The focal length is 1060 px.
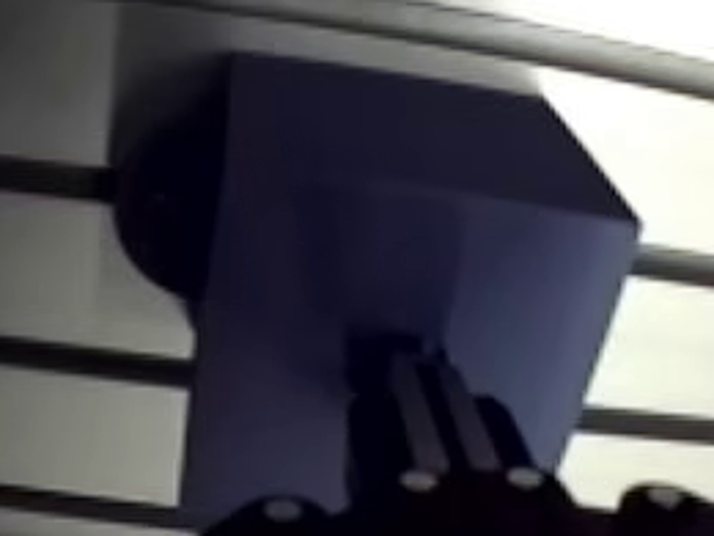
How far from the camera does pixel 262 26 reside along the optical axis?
0.233 meters

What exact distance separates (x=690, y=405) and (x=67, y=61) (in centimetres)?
19.2

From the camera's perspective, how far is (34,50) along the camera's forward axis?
22.9 centimetres

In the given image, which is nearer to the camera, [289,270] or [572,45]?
[289,270]

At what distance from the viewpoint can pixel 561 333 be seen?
0.193 meters

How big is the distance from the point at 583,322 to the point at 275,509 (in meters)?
0.085

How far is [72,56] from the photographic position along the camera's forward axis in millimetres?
231

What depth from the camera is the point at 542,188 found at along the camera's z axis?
7.46 inches

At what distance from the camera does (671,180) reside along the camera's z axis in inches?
10.18

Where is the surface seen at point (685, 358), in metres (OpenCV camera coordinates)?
(0.092, 0.024, 0.283)

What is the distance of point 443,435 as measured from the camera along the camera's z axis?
0.502ft

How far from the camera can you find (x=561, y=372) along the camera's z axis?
197 mm

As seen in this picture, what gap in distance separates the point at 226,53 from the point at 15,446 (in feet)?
0.410

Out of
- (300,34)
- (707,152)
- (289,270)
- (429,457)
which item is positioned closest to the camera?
(429,457)

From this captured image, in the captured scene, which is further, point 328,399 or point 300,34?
point 300,34

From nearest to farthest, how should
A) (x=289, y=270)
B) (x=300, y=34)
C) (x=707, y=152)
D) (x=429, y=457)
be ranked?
(x=429, y=457)
(x=289, y=270)
(x=300, y=34)
(x=707, y=152)

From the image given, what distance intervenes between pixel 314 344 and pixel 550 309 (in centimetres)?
4.3

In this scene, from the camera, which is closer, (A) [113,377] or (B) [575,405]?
(B) [575,405]

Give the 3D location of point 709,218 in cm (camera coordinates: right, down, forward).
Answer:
(9.2, -1.3, 26.4)

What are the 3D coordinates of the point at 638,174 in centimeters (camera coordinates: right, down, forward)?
(7.1, -2.3, 25.7)

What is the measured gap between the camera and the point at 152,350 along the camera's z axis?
0.268m

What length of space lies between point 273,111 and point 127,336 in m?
0.091

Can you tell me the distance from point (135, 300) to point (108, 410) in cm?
3.5
